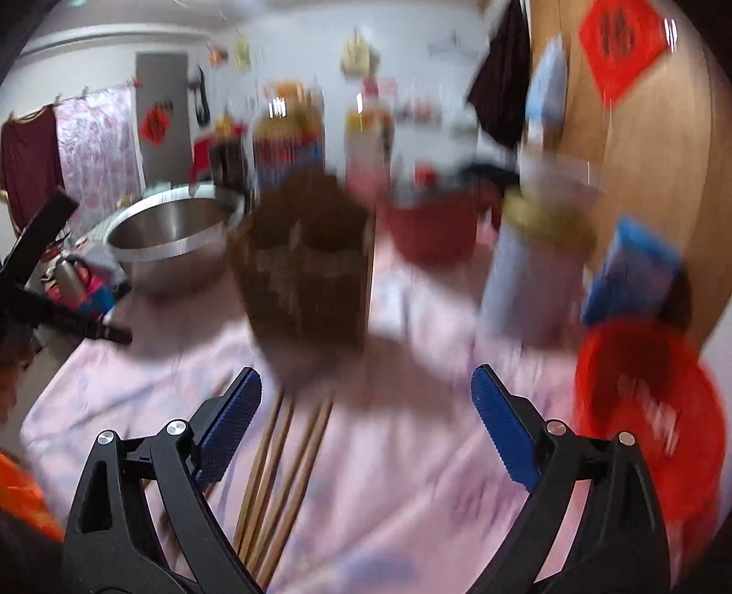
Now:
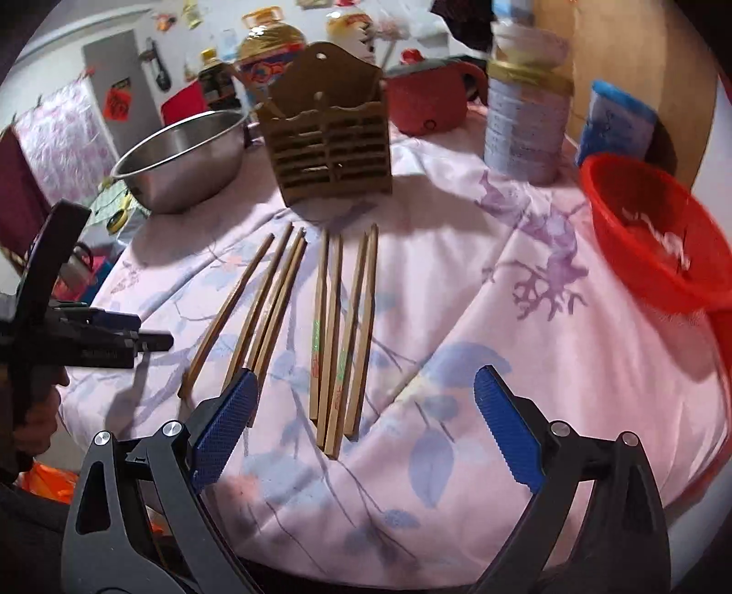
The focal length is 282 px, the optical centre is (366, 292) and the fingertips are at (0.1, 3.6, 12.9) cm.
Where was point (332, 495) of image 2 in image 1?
out of view
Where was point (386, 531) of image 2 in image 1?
out of view
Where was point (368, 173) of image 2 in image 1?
[337, 328]
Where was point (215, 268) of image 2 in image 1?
[173, 390]
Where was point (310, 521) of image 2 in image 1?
out of view
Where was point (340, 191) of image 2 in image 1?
[309, 337]
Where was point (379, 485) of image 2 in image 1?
out of view
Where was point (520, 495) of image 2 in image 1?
out of view
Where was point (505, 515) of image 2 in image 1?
out of view
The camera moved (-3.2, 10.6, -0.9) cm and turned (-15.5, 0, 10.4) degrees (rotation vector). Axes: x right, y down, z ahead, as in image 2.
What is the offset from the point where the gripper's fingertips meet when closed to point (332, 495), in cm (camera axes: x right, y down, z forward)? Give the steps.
Match in image 1: out of view, so can't triangulate
Estimated depth ≈ 13.7 cm
Right of the camera ≈ -2.0 cm
Down from the camera ≈ 12.2 cm
Offset = (right, down, depth) - fingertips = (-2.0, 12.2, 13.7) - (0.1, 3.6, 12.9) = (-2.1, 8.6, 0.8) cm
Would the fingertips close on that exact spot? no
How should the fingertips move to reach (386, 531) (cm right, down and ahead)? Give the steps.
Match in image 1: out of view, so can't triangulate
Estimated depth ≈ 11.9 cm
Right of the camera ≈ 1.2 cm
Down from the camera ≈ 13.8 cm
Offset = (right, down, depth) - fingertips = (1.2, 13.8, 11.9) - (0.1, 3.6, 12.9) = (1.1, 10.2, -1.0) cm
Would the fingertips close on that exact spot? no
